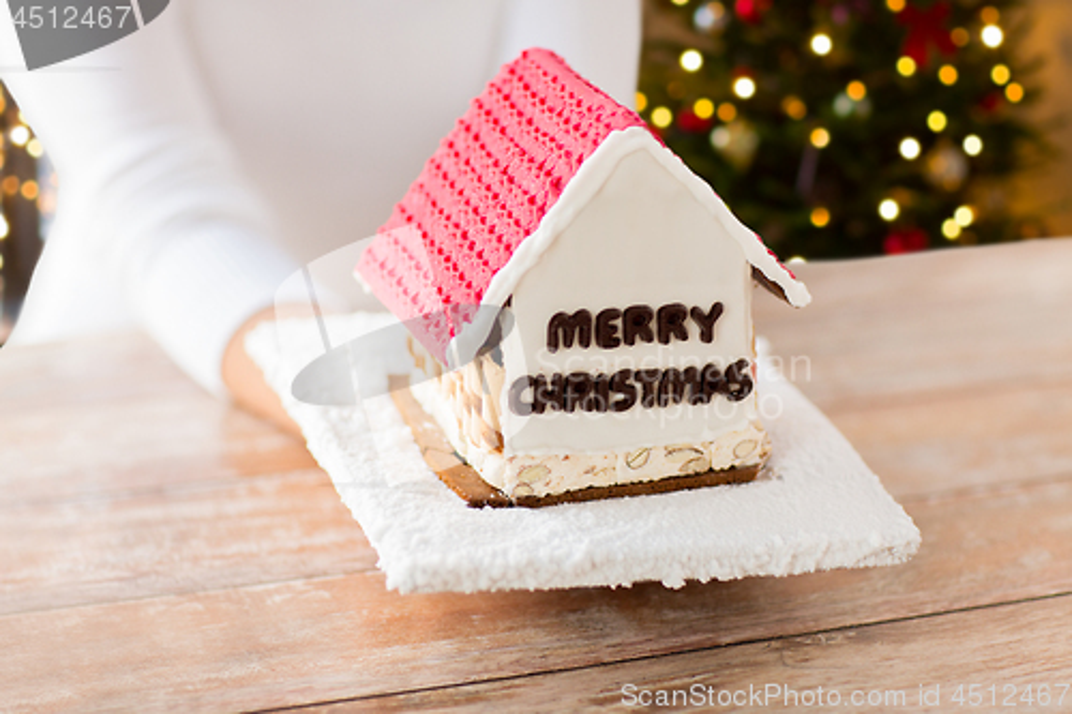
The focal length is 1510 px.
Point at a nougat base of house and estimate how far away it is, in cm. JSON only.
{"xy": [549, 472], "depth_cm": 71.0}
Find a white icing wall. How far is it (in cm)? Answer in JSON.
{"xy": [622, 275], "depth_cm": 68.6}
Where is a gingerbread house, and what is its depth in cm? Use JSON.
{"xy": [575, 299], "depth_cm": 68.5}
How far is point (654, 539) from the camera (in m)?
0.679
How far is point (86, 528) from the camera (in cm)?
79.2
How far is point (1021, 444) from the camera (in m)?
0.875
